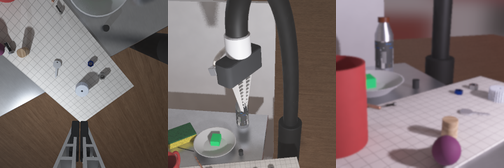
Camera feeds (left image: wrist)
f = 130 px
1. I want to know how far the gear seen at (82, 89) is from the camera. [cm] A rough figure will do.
39
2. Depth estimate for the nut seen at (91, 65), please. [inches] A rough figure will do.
15
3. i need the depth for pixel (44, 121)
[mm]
1290
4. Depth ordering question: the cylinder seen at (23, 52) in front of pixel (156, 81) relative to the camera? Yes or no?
Yes.
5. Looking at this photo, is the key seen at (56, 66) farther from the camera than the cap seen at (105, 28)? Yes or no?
Yes.
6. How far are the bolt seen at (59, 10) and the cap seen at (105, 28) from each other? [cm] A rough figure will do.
12
